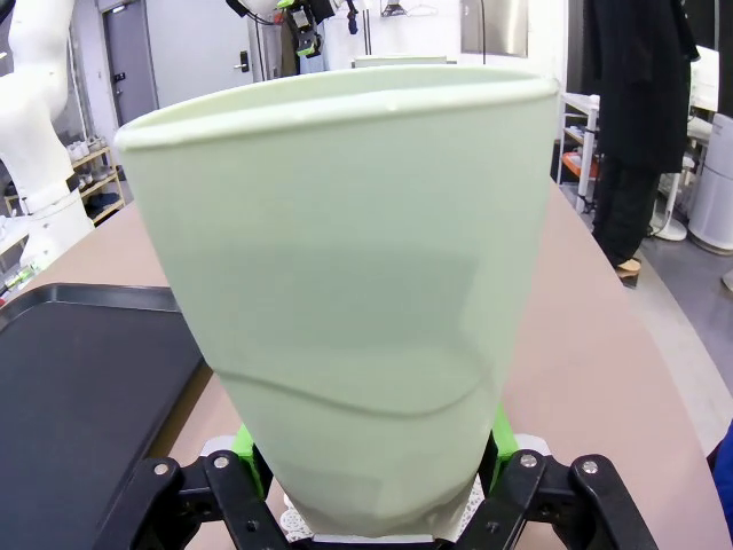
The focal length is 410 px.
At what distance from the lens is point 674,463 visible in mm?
155

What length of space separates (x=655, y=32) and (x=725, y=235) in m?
1.517

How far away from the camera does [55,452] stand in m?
0.172

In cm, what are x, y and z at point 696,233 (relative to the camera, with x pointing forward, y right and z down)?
(208.1, 210.5, -35.6)

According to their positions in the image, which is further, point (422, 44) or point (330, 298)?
point (422, 44)

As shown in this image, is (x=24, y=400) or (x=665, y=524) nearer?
(x=665, y=524)

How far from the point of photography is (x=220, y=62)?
3.390m

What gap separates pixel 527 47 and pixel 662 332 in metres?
2.754

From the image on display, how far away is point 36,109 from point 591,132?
8.768ft

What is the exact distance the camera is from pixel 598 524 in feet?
0.240

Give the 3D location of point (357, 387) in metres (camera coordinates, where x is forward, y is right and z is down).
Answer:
(0.071, -0.002, 0.017)

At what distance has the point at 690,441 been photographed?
6.39 inches

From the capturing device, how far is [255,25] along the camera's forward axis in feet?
10.498

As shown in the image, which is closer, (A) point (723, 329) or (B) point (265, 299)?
(B) point (265, 299)

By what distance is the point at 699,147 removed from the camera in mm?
2097

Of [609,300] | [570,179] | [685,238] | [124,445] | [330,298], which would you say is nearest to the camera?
[330,298]

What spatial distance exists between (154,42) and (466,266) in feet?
15.004

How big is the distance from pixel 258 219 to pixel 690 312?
2.142m

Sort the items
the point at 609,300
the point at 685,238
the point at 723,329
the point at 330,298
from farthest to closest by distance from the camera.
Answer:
the point at 685,238, the point at 723,329, the point at 609,300, the point at 330,298

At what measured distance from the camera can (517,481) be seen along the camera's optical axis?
0.088 m

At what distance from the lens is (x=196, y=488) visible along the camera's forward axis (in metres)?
0.088

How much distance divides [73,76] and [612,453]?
3761mm

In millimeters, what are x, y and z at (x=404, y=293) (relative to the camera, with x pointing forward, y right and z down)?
(61, 5, 1)
